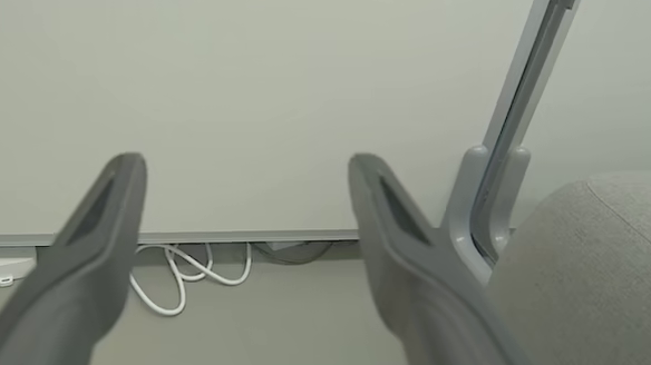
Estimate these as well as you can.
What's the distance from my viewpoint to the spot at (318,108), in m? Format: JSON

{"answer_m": 0.762}

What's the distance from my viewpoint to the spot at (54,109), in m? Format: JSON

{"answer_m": 0.649}

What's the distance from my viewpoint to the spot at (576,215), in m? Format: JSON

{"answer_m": 0.606}

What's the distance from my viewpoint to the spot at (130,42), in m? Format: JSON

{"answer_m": 0.633}

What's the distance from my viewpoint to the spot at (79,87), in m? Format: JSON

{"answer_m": 0.644}

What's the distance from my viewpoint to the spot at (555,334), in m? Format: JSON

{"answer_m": 0.597}

